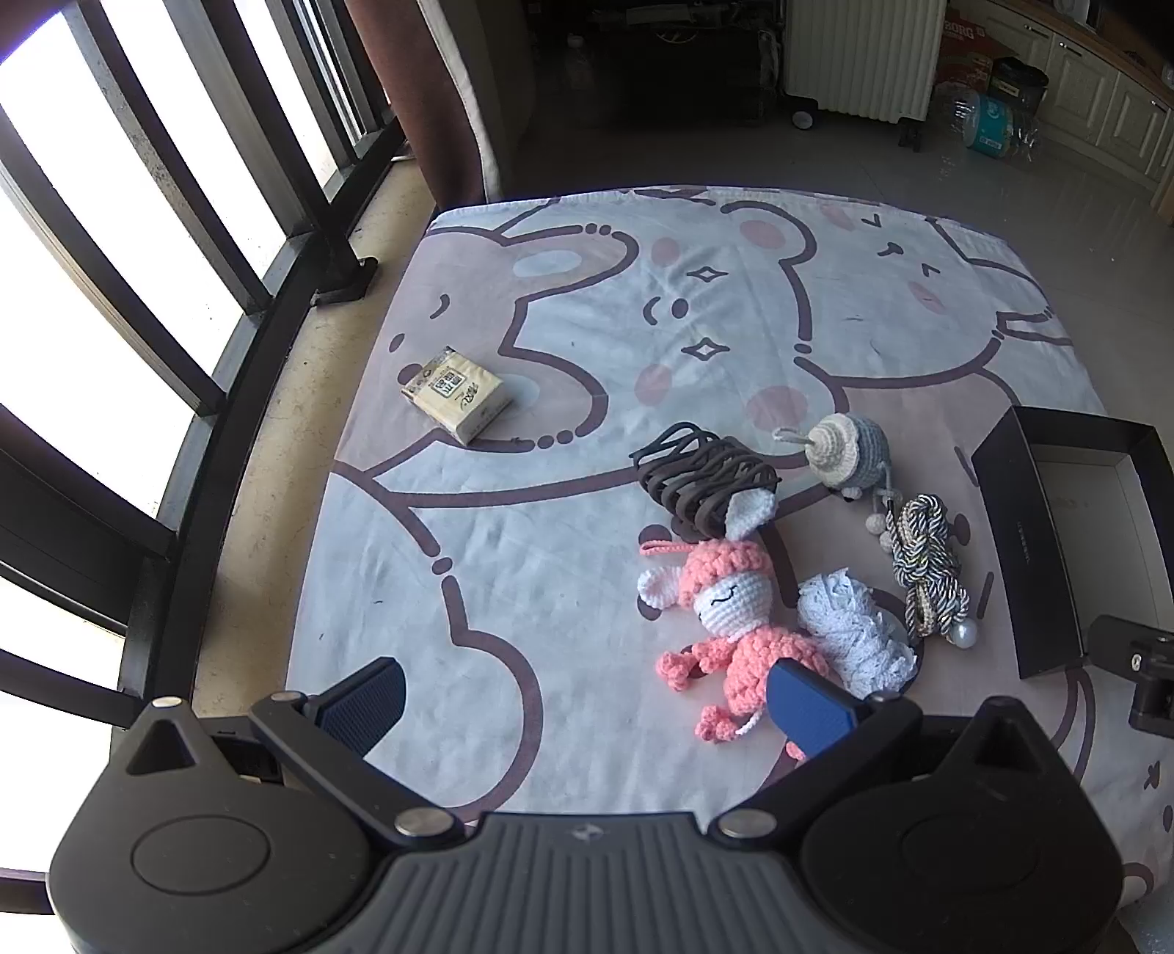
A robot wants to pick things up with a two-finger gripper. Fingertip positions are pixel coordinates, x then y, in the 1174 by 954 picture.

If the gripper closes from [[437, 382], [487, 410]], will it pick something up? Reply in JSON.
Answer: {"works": false, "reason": "too_narrow"}

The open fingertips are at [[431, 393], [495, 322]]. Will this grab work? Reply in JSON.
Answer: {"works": false, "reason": "finger_hits_object"}

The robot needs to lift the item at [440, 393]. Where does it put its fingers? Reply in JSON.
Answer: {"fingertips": [[416, 438], [495, 362]]}

